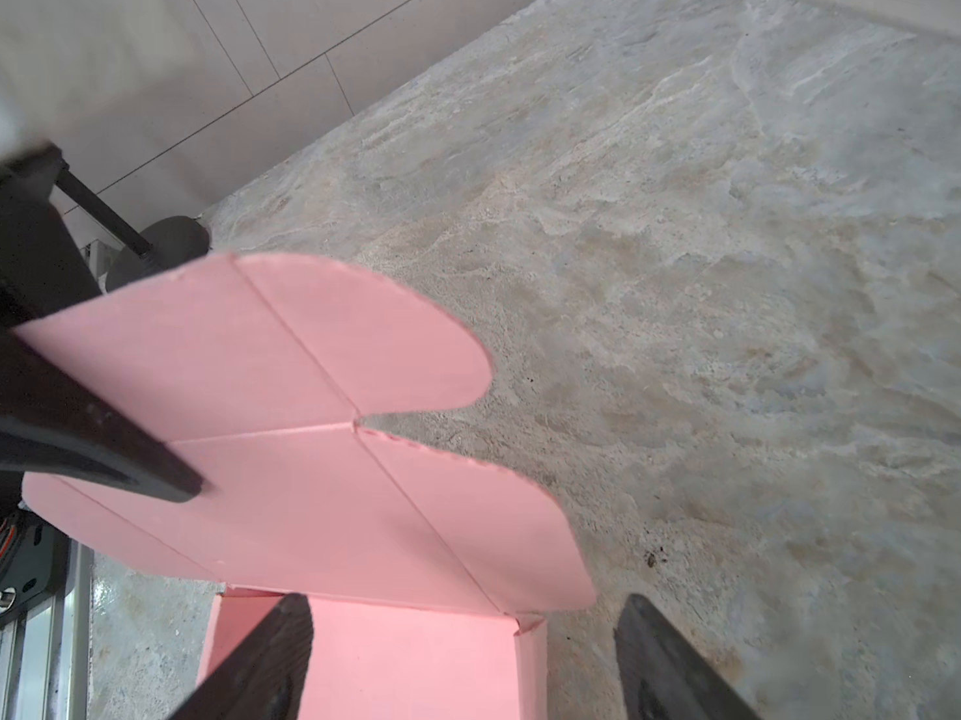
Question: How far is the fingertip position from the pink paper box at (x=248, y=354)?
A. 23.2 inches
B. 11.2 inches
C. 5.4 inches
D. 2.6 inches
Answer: D

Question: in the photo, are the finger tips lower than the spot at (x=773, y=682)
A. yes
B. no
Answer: B

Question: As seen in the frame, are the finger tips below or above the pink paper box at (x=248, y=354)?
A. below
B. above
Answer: A

